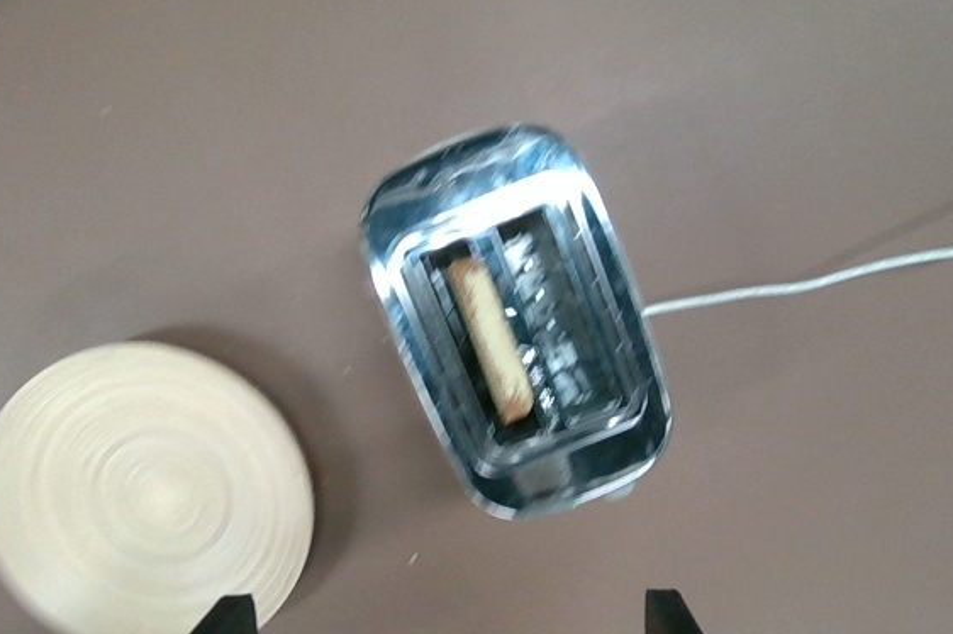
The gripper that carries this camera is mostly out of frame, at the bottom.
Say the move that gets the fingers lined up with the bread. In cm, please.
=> Right: 1.1 cm, up: 4.8 cm.
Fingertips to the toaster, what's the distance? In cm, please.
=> About 28.1 cm.
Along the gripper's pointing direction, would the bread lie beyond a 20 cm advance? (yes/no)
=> Yes.
